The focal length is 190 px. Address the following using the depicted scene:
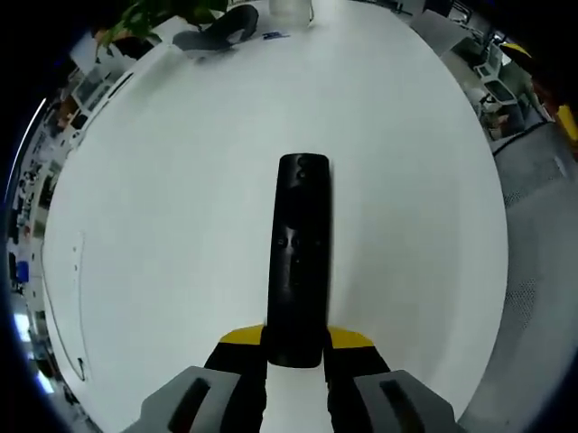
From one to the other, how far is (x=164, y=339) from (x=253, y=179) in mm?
174

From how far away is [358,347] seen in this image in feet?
0.26

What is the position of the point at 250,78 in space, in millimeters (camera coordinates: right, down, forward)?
(-63, -196, 183)

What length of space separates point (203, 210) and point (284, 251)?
8.5 cm

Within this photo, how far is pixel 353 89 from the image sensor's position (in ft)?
0.57

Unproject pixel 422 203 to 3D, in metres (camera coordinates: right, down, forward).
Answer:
(0.109, -0.024, 0.143)

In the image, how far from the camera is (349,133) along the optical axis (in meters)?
0.16

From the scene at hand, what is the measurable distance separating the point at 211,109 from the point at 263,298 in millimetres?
211

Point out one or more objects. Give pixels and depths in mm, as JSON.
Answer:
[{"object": "long black remote control", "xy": [298, 257], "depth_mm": 114}, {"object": "white table", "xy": [163, 198], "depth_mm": 153}]

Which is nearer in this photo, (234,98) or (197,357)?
(197,357)

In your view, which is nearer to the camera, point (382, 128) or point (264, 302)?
point (264, 302)

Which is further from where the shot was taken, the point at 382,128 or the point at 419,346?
the point at 382,128

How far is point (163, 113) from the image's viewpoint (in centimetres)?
18.2

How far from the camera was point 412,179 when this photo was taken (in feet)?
0.48

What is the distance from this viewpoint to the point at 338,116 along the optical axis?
0.536 feet

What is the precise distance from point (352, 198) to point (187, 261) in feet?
0.48

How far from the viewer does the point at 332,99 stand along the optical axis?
0.17m

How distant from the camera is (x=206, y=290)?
0.445 ft
